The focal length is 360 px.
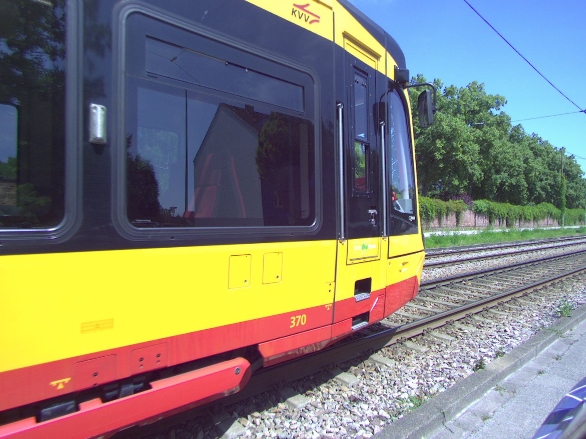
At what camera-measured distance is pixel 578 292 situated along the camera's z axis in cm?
741

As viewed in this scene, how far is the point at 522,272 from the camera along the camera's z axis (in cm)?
1040

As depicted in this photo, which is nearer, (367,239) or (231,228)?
(231,228)

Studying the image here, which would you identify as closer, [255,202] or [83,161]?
[255,202]

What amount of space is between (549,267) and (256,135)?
1192 centimetres

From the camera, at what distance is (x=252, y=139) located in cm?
341

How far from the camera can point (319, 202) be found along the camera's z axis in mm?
2888

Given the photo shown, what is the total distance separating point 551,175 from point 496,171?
2453 cm

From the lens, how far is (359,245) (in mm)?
3329

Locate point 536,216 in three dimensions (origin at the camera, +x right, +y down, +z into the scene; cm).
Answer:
(3316, -41, 5028)

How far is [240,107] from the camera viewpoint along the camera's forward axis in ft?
8.10

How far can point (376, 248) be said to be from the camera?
3.54m

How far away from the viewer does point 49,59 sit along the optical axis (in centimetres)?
171

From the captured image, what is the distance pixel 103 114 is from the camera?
4.02 meters

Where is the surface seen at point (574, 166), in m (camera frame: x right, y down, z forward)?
(57.71, -10.56, 75.83)

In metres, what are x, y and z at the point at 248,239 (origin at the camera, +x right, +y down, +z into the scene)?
(-0.29, 0.12, 2.30)

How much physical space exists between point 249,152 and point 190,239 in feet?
4.98

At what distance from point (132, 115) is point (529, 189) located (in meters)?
71.0

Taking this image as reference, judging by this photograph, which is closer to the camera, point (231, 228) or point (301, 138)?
point (231, 228)

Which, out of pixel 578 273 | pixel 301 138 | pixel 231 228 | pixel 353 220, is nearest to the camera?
pixel 231 228

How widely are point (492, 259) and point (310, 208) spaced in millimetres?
12538

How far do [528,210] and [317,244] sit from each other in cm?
5233

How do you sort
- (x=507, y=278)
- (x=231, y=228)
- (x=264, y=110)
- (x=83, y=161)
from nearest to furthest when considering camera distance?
(x=231, y=228), (x=264, y=110), (x=83, y=161), (x=507, y=278)
